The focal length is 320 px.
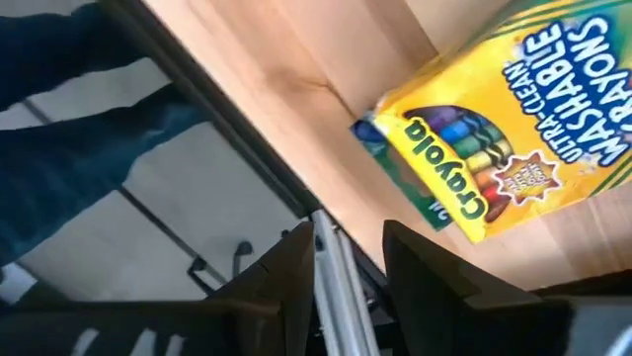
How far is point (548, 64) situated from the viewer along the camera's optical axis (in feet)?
0.337

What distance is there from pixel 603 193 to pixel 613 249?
0.036 m

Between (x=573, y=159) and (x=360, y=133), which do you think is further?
(x=360, y=133)

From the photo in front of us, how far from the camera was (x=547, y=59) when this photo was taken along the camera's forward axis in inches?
4.02

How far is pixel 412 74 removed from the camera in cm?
13.5

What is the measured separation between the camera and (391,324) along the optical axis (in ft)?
0.775

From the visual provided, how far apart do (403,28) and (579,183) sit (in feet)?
0.297

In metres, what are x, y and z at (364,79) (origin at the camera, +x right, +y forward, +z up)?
(0.019, 0.142, 0.043)

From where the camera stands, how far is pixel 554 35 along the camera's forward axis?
0.099m

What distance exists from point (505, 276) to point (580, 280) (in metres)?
0.036

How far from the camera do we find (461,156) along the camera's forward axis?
128 millimetres

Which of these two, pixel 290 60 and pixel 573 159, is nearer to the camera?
pixel 573 159

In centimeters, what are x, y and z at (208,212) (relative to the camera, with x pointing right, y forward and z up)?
(-34.3, 96.1, -10.5)

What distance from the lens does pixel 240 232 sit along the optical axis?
97.5 cm

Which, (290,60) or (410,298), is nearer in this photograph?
(410,298)

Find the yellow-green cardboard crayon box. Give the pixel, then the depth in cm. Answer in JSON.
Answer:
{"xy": [513, 129], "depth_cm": 11.6}

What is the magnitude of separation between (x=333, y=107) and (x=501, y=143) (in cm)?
7.4

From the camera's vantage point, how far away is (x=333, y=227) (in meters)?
0.196
